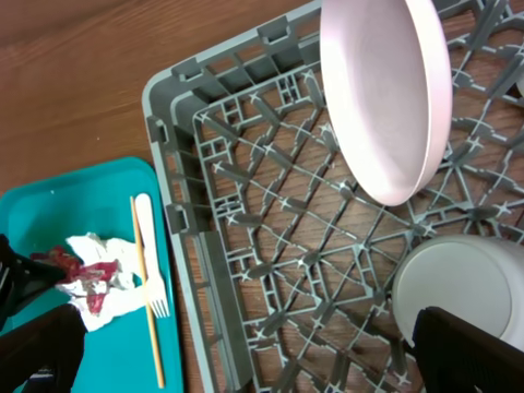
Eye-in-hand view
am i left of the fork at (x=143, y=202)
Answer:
no
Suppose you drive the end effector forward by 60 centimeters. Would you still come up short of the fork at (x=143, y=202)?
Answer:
no
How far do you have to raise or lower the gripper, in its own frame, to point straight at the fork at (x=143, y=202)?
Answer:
down 12.8 centimeters
